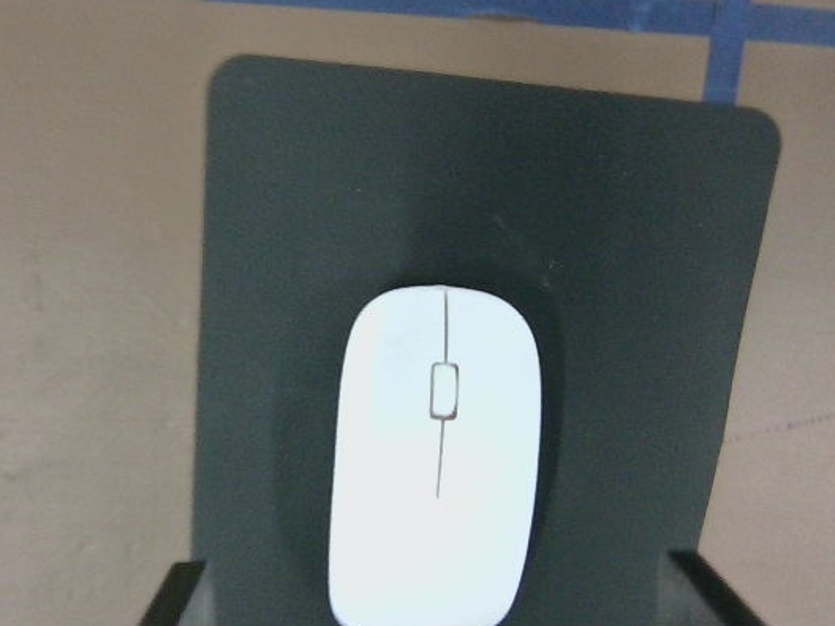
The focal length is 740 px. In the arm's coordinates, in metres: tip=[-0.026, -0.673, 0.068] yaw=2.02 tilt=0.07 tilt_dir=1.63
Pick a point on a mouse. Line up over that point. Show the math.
Mouse: pixel (438, 433)
Where the gripper would land: (408, 492)
Error right in the picture ≈ 0.009 m
Error up in the picture ≈ 0.016 m
Picture right, in the arm's axes = (cos(yaw), sin(yaw)) = (cos(2.02), sin(2.02)) = (-0.434, 0.901)
Picture up, in the arm's axes = (-sin(yaw), cos(yaw)) = (-0.901, -0.434)
Move = error right * picture right + error up * picture up = 0.009 * (-0.434, 0.901) + 0.016 * (-0.901, -0.434) = (-0.018, 0.001) m
Goal = tip + move = (-0.026, -0.673) + (-0.018, 0.001) = (-0.044, -0.672) m
Distance to move = sqrt((-0.018)^2 + 0.001^2) = 0.018 m
Lined up to begin with (within 0.02 m)? 0.018 < 0.02, so yes
